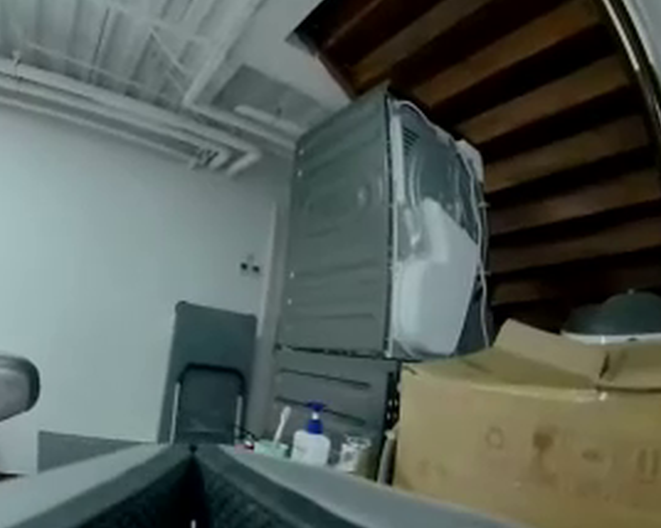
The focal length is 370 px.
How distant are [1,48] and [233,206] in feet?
7.187

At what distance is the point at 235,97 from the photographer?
8.158 ft

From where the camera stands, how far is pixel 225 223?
115.23 inches

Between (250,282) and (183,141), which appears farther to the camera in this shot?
(250,282)

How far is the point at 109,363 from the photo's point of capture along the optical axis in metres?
2.107

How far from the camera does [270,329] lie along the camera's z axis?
2.964m

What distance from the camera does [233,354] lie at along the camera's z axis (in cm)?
264.3

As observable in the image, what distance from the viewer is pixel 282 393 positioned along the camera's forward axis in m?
1.246

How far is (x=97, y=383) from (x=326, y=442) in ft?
6.862

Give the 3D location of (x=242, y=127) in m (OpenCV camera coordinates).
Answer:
(-0.560, -0.941, 2.396)

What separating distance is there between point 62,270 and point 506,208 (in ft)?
9.244

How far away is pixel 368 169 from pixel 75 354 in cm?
208.8

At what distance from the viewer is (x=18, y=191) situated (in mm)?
1808

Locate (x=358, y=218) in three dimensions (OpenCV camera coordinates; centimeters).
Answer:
(8.9, -13.9, 117.1)

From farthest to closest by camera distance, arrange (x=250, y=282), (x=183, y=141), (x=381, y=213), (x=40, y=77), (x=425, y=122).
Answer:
(x=250, y=282) > (x=183, y=141) > (x=40, y=77) > (x=425, y=122) > (x=381, y=213)

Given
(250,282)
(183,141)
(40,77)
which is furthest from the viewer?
(250,282)

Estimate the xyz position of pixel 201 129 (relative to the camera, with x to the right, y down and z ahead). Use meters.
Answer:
(-0.844, -0.933, 2.333)

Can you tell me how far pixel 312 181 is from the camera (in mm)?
1383

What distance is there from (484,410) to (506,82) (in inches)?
67.49

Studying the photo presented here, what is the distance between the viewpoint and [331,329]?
1.154 meters

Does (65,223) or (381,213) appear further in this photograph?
(65,223)

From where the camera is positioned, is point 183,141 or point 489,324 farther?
point 183,141

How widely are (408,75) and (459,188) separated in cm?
89.0
